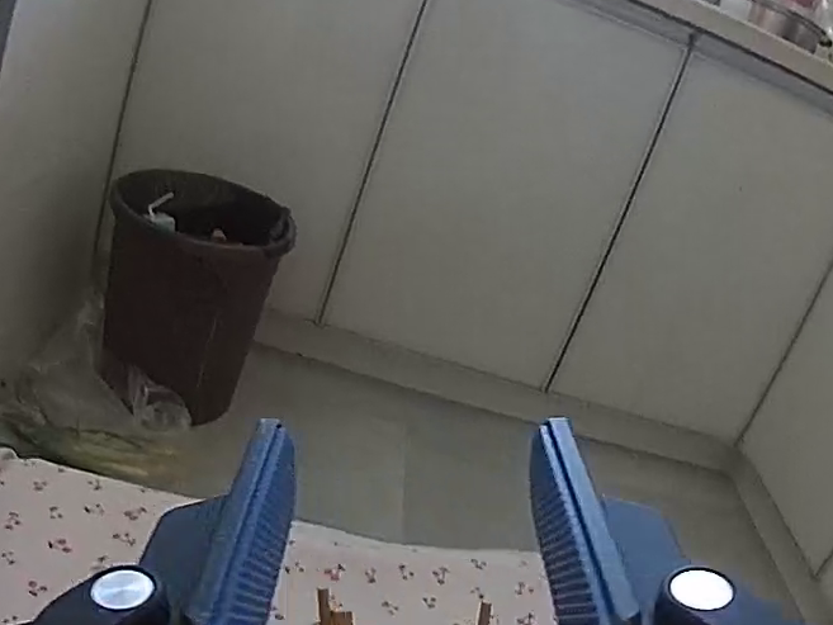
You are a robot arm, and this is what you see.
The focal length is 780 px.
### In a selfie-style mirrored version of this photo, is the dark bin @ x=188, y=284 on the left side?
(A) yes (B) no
B

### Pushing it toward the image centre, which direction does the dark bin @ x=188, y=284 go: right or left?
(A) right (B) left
A

